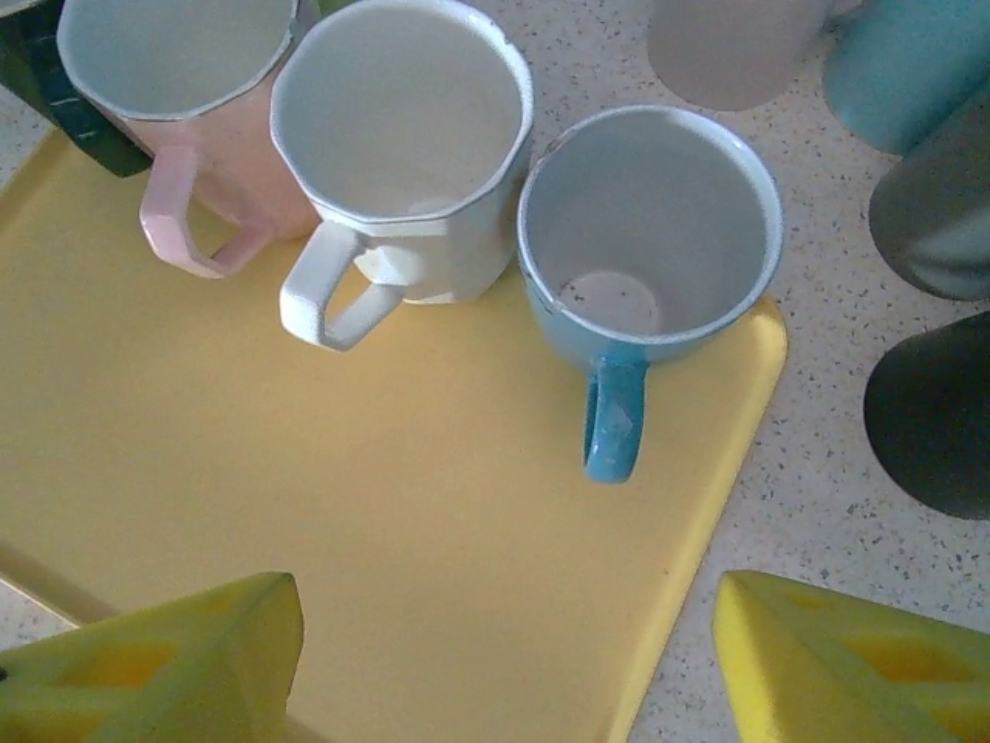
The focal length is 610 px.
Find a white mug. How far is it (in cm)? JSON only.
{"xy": [404, 143], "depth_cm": 23.0}
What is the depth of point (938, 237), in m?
0.263
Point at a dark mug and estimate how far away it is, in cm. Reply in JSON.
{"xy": [33, 73], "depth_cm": 21.3}
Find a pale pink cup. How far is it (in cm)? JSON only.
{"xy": [183, 70], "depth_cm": 21.7}
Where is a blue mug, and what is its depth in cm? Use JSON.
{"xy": [652, 220], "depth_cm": 23.4}
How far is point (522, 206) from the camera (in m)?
0.188
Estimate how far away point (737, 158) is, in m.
0.194
